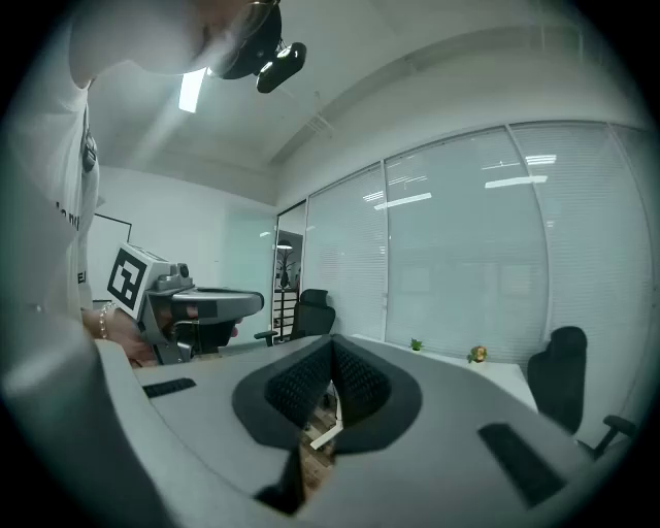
Input: Calculate the distance from the spot at pixel 264,322 to the spot at pixel 441,304. Answer in metres.
Output: 2.42
Input: Estimate the extra distance from the camera to the spot at pixel 211,161 compared with the spot at pixel 441,304. Answer in metres.
Output: 1.04
Input: Does the spot at pixel 387,246 appear deeper in the image than the spot at pixel 230,191?
Output: No
